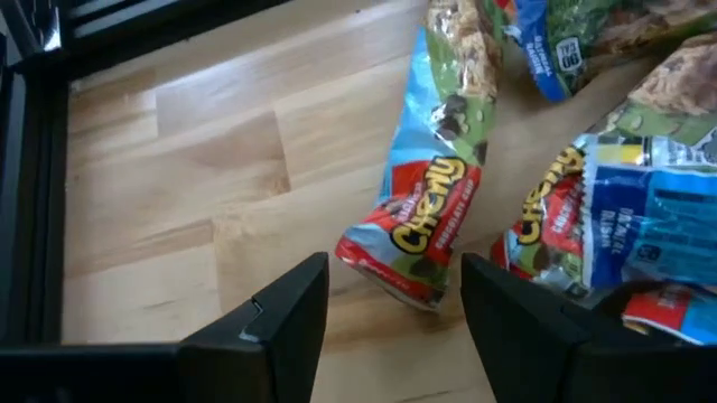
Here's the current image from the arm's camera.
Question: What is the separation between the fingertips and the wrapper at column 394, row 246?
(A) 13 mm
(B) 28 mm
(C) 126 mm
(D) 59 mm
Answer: (A)

